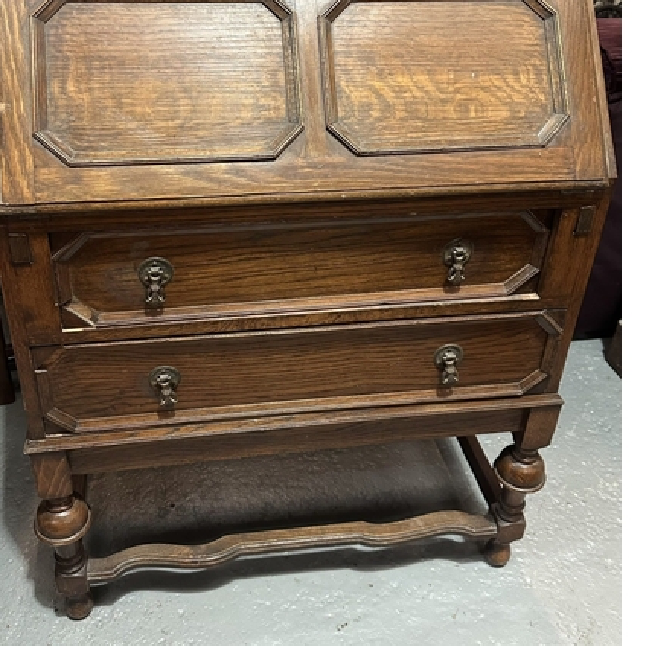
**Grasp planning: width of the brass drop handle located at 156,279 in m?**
0.04

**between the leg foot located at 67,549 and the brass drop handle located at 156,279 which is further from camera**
leg foot

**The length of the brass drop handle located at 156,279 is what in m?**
0.06

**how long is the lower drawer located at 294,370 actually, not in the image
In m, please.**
0.72

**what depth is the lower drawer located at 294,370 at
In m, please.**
1.45

